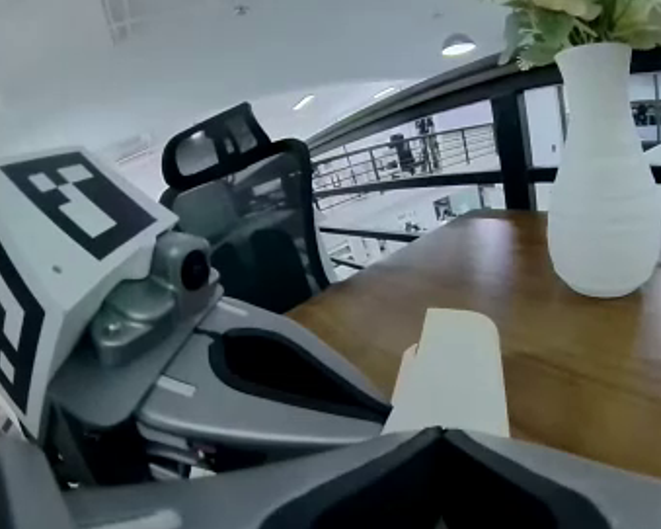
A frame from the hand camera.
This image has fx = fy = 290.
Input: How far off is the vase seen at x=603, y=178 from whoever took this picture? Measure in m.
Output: 0.146 m
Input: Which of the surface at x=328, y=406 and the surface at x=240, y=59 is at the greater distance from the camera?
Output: the surface at x=240, y=59
